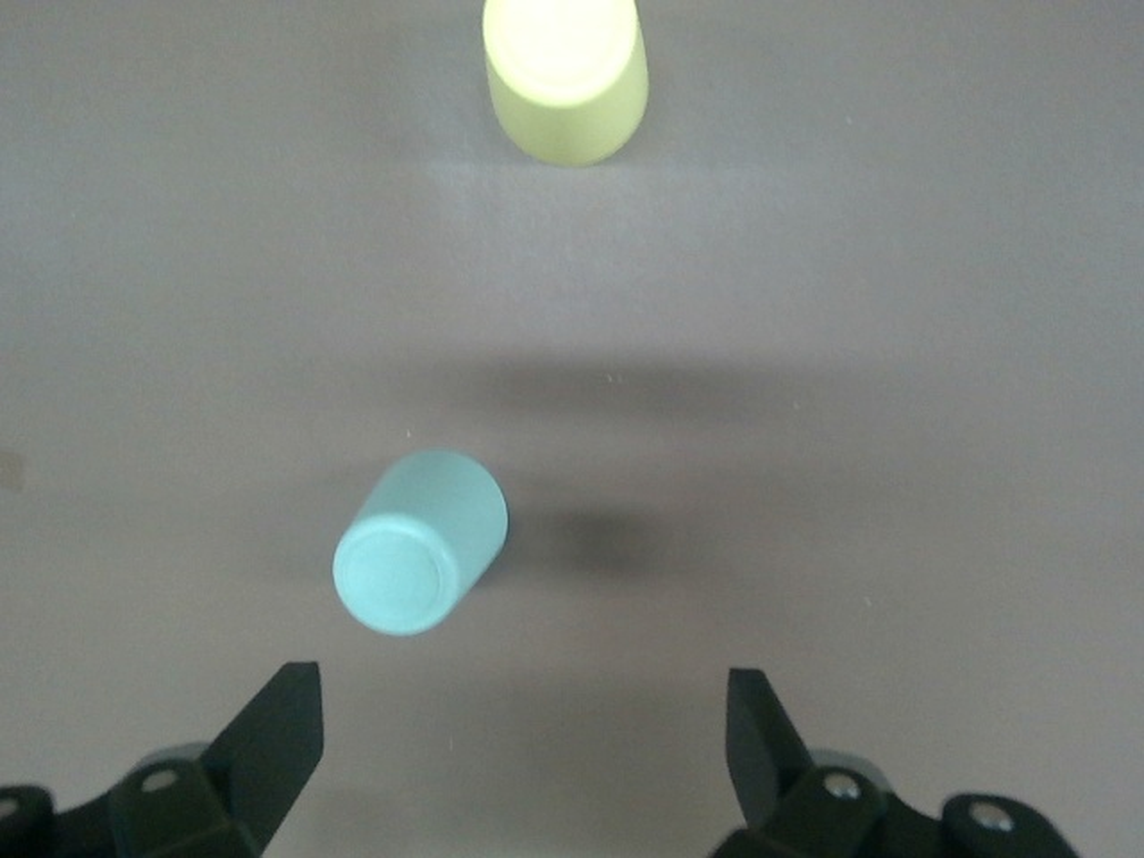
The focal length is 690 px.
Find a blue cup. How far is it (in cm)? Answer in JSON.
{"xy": [426, 535], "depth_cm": 29.5}
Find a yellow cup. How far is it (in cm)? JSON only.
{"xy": [565, 61], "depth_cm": 24.9}
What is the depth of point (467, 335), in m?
0.353
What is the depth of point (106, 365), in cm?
36.6
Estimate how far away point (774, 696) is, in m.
0.133
